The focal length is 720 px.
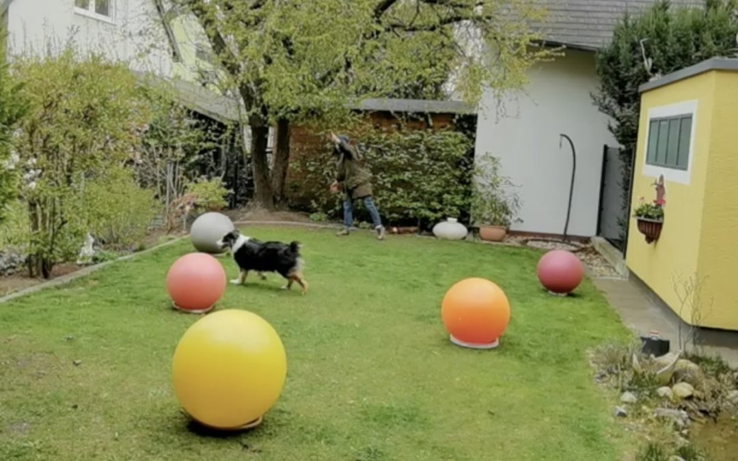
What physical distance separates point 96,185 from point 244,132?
794cm

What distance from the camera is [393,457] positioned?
4133mm

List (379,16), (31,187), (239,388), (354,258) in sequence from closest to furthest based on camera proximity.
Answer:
(239,388) → (31,187) → (354,258) → (379,16)

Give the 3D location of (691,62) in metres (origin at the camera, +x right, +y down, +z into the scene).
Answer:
(4.98, -2.60, 11.15)

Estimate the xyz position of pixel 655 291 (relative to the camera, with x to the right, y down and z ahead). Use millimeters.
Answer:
(3393, 720, 8531)

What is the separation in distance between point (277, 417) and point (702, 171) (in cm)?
492

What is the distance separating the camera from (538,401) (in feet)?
17.2

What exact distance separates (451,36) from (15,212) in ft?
29.8

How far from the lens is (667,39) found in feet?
36.9

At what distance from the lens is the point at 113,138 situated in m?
8.65

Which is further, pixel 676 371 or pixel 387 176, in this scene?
pixel 387 176

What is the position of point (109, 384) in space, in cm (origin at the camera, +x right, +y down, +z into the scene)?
(-180, 107, 499)

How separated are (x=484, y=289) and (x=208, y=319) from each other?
9.44 feet

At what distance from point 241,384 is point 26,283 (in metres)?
4.99

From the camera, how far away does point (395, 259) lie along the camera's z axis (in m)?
11.0

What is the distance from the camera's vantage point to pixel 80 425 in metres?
4.27

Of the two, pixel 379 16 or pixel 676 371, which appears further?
pixel 379 16

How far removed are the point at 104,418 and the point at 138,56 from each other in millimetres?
10506

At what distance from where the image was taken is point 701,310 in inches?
274

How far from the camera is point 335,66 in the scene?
13.5 meters

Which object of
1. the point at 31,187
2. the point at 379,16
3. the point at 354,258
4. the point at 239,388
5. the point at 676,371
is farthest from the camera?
the point at 379,16

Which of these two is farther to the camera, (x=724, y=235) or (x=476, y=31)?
(x=476, y=31)

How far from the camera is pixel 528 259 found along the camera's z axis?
1184 centimetres
